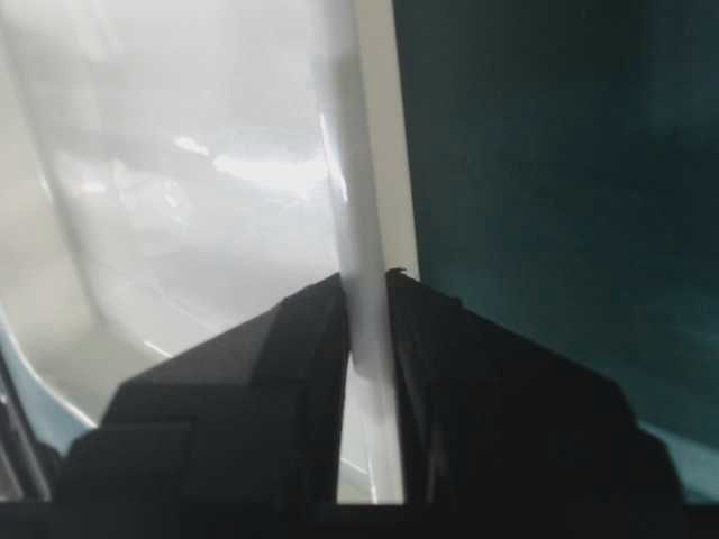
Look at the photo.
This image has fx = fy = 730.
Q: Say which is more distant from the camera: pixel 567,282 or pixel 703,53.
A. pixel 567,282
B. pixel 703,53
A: A
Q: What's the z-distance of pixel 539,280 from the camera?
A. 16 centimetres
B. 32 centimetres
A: A
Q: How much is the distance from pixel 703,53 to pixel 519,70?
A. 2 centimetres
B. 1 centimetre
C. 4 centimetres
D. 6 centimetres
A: C
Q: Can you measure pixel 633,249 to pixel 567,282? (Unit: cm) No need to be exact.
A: 2 centimetres
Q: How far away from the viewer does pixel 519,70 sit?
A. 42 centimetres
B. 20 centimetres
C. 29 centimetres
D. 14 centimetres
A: D
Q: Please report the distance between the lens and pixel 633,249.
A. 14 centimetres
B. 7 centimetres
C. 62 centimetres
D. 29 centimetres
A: A
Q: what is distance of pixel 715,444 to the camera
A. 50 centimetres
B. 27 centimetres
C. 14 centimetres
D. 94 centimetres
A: C
